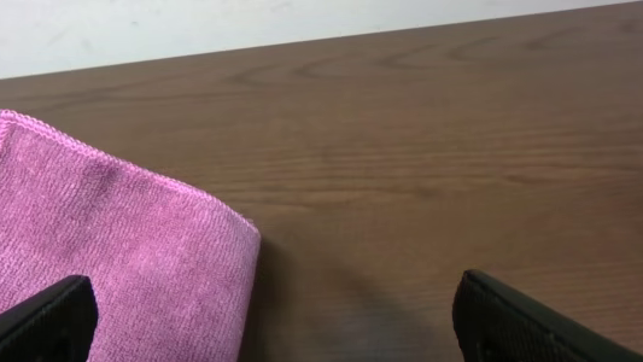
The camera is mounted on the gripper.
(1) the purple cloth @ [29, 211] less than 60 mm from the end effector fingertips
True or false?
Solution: false
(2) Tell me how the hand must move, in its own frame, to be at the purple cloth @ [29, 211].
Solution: 104 mm left, then 26 mm down, then 71 mm forward
